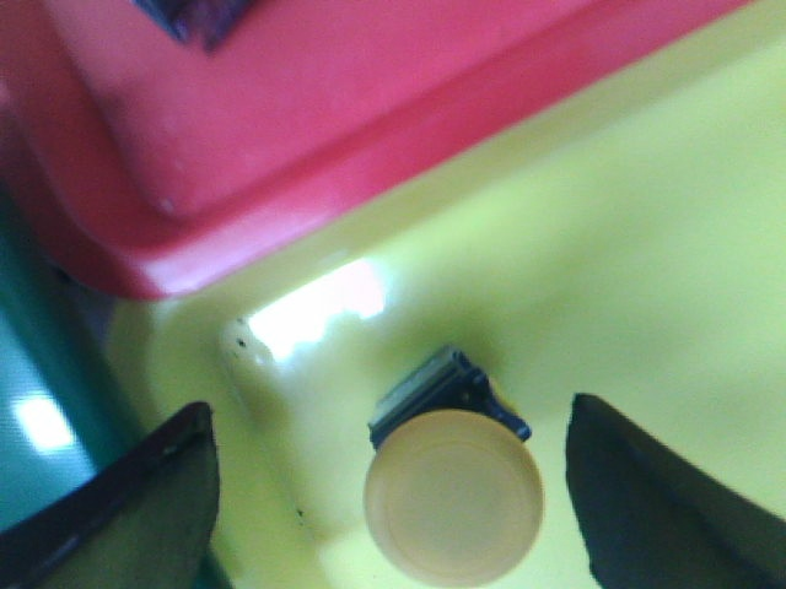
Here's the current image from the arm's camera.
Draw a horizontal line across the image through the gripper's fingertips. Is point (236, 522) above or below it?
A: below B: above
A
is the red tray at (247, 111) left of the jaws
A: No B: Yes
B
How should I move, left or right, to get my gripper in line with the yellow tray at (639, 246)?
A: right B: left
A
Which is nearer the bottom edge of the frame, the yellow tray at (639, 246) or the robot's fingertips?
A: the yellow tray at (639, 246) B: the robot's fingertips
B
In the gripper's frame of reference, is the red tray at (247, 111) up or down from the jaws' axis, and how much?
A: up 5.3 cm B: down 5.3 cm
A
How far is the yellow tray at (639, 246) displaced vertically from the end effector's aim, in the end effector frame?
Up 1.2 cm
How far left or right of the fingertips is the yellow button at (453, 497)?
Right 1.1 cm
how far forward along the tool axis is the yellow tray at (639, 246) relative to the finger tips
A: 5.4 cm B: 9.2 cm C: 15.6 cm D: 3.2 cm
B
